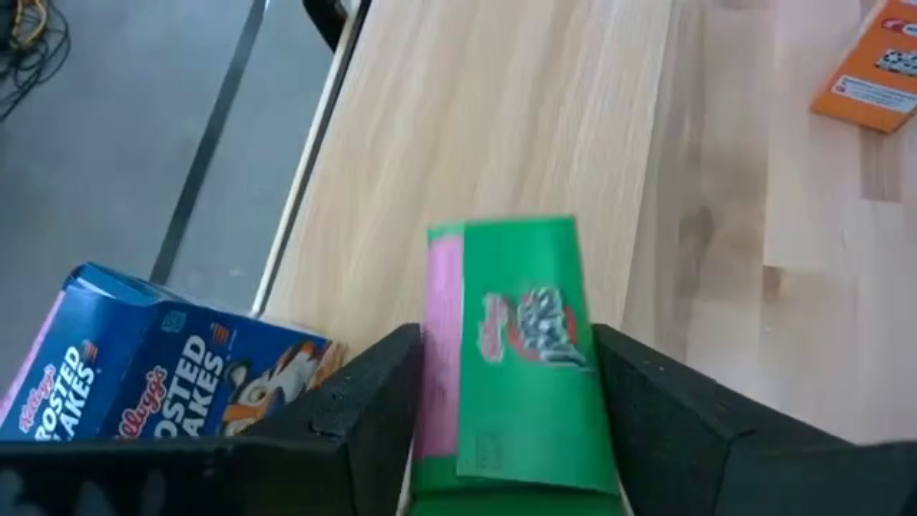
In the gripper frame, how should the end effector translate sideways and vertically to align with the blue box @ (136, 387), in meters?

0.109 meters to the left; 0.028 meters down

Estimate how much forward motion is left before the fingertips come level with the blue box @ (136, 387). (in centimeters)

2.1 centimeters

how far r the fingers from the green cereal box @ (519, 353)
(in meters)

0.017 meters

